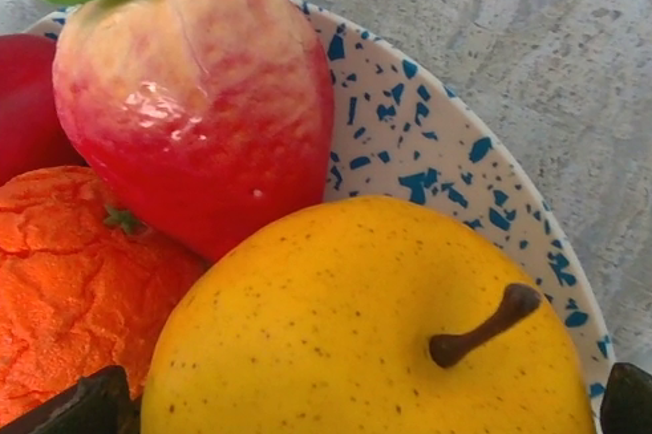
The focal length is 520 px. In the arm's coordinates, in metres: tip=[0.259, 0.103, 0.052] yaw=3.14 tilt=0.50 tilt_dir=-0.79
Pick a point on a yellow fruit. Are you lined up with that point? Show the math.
Yellow fruit: pixel (352, 336)
Where the gripper would land: (368, 393)
Offset right in the picture ≈ 0.005 m (measured in the arm's xy plane; from this camera angle, the point appears left of the landing spot)
Offset up in the picture ≈ 0.018 m
Picture right, in the arm's axes = (cos(yaw), sin(yaw)) = (cos(3.14), sin(3.14)) = (-1.000, 0.002)
Picture up, in the arm's axes = (-sin(yaw), cos(yaw)) = (-0.002, -1.000)
Move = offset right × picture right + offset up × picture up = 0.005 × (-1.000, 0.002) + 0.018 × (-0.002, -1.000) = (-0.005, -0.018) m
Goal = tip + move = (0.259, 0.103) + (-0.005, -0.018) = (0.254, 0.085) m
Distance to move = √((-0.005)² + (-0.018)²) = 0.019 m
Lined up (within 0.02 m)? 0.019 < 0.02, so yes
